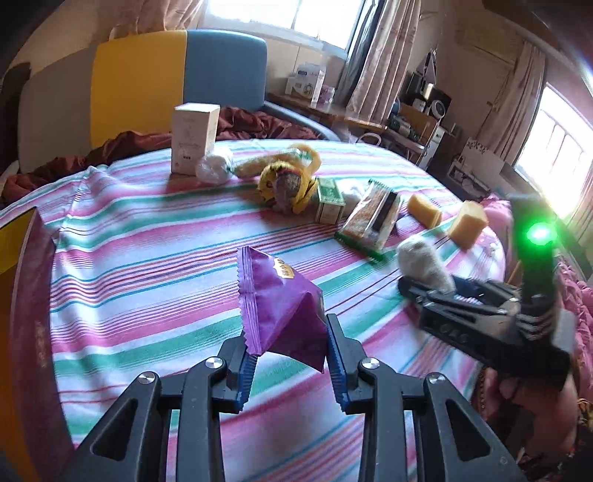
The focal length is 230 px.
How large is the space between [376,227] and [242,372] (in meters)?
0.22

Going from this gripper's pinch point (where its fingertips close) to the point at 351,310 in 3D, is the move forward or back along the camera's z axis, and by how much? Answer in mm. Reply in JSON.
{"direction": "forward", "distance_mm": 55}

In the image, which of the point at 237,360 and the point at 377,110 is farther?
the point at 377,110

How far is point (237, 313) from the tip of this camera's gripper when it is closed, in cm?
4.8

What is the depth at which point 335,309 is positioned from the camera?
18.2 centimetres

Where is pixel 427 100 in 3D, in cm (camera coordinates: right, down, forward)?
(145.5, -169.2, 166.2)

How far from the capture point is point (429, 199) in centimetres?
46.0

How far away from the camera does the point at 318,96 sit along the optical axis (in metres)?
1.07

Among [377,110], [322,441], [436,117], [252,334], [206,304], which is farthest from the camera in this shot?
[436,117]

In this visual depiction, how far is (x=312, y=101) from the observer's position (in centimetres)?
105.0

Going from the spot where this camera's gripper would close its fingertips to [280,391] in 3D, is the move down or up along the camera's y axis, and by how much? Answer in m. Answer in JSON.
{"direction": "down", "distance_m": 0.047}

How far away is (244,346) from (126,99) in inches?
36.29

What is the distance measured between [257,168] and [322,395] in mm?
251

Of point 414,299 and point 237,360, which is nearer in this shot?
point 237,360

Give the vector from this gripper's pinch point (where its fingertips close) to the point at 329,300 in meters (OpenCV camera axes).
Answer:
(0.032, 0.000, 0.057)

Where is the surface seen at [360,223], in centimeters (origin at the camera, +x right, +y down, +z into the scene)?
(7.7, -4.0, 24.6)

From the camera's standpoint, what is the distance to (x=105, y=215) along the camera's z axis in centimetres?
19.1

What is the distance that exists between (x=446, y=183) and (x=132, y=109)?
287.3 cm

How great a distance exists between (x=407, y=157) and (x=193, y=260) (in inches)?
84.75

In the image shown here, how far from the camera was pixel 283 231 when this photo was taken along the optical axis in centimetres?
24.0

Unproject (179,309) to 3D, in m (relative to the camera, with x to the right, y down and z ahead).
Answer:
(-0.081, 0.036, 0.148)

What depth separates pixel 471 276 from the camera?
0.917 ft

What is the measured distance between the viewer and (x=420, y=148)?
55.65 inches

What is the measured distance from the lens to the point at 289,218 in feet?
0.85

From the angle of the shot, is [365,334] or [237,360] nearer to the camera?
[237,360]

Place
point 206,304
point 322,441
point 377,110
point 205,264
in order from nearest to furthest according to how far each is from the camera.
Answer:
1. point 322,441
2. point 206,304
3. point 205,264
4. point 377,110

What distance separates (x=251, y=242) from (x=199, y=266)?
0.06 metres
